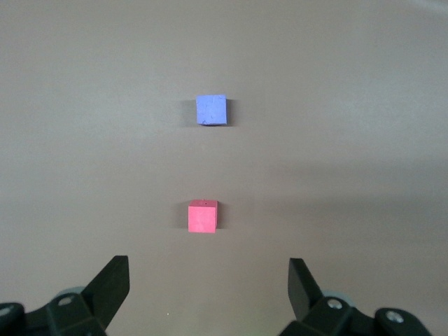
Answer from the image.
Is the block @ column 203, row 210 within 3 cm of the gripper's line of approach? (yes/no)
no
remaining end effector advance to the block @ column 203, row 210? (Unit: centimeters)
42.5 cm
